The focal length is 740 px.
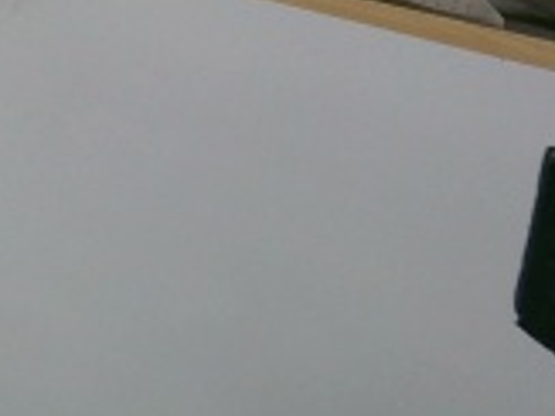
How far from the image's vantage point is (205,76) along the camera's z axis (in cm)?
35.7

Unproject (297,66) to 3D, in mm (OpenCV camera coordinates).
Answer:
(9, -71, 378)

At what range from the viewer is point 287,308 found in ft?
0.779

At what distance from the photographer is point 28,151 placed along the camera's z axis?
0.934ft

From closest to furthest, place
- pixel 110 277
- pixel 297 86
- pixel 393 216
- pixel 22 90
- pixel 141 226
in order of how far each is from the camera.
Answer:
pixel 110 277 < pixel 141 226 < pixel 393 216 < pixel 22 90 < pixel 297 86

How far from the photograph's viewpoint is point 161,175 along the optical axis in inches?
11.23

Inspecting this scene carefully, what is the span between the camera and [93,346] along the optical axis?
212mm

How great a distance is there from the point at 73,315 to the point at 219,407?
5.2 centimetres

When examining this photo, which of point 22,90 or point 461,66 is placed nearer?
point 22,90

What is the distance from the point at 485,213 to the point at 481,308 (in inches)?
2.10

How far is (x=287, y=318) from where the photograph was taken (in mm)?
234

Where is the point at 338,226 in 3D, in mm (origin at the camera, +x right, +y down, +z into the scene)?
(20, 6, 275)

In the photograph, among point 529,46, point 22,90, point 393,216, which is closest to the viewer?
point 393,216

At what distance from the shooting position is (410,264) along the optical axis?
264 mm

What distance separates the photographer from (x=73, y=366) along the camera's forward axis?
0.671ft

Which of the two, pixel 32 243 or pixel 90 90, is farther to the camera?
pixel 90 90

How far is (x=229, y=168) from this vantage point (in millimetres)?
295

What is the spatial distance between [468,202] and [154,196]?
0.117m

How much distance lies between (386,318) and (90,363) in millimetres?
91

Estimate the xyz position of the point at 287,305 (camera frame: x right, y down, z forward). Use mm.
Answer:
(2, 30, 239)

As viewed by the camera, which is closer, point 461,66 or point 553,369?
point 553,369

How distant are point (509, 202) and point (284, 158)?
0.084 metres

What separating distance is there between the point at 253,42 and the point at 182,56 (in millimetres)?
44
